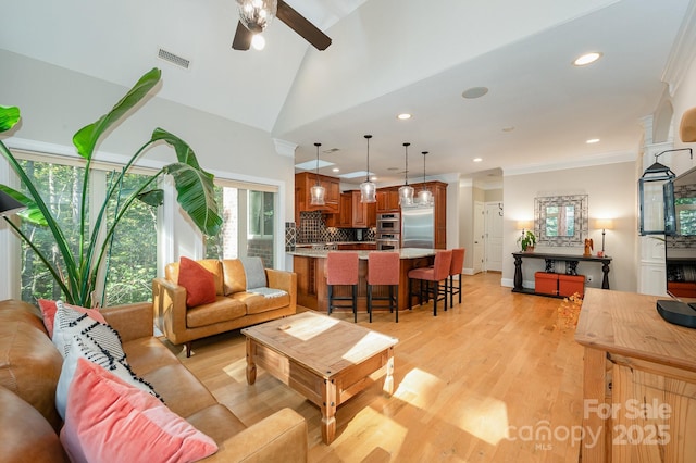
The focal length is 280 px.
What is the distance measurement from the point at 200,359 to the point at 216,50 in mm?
3339

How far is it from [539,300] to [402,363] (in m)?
3.82

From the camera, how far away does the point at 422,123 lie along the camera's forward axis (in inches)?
145

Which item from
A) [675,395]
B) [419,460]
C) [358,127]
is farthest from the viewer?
[358,127]

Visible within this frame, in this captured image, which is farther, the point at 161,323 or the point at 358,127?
the point at 358,127

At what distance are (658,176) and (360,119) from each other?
9.76 ft

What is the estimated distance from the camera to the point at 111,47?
8.95ft

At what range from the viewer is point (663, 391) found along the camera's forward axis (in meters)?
1.00

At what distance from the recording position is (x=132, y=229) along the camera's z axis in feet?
10.5

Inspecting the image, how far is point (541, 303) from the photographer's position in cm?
483

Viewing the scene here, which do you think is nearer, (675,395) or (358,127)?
(675,395)

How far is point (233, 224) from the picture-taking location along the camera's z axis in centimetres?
421

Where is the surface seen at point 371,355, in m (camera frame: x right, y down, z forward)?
(0.16, 0.83, 1.86)

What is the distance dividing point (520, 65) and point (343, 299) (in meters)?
3.22

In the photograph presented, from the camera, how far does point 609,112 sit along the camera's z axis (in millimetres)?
3334

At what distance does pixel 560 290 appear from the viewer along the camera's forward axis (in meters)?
5.13

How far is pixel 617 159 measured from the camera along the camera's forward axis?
5.05 metres

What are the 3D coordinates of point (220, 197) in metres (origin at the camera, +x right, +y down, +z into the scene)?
(-1.85, -0.49, 4.01)

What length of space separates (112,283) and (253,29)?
308 cm

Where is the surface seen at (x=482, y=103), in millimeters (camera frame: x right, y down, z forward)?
(1500, -1427, 3102)

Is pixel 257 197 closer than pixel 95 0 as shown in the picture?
No

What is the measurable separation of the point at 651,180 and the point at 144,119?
4.86 meters

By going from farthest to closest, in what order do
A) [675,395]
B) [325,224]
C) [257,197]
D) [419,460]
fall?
[325,224] → [257,197] → [419,460] → [675,395]
